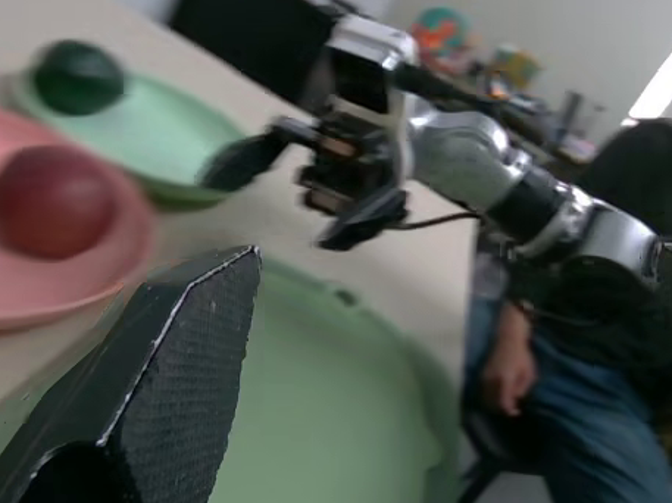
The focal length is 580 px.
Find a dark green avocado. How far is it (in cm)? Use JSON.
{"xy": [77, 78], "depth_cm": 42.9}
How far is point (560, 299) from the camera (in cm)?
46.2
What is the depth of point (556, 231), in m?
0.428
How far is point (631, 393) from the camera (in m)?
0.932
